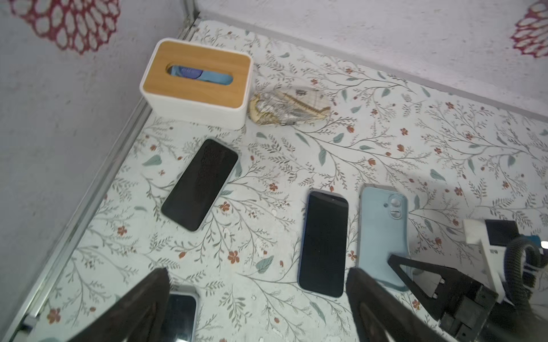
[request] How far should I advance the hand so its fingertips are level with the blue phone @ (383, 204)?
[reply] 220 mm in the pointing direction.
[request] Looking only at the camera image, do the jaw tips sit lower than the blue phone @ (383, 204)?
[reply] Yes.
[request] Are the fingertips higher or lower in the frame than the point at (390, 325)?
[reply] The fingertips are higher in the frame.
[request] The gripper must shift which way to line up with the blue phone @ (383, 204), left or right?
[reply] Right for the blue phone @ (383, 204).
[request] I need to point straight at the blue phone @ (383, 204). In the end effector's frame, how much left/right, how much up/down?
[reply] Move 232 mm right and 122 mm down.
